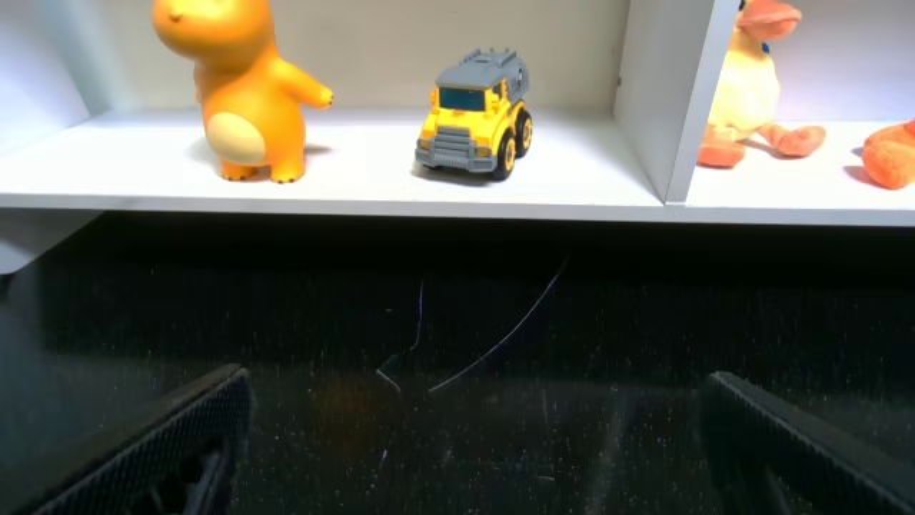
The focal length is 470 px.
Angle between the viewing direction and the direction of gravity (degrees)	54 deg
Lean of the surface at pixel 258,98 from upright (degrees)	12 deg
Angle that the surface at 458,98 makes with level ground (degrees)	88 deg
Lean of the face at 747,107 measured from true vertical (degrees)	12 deg
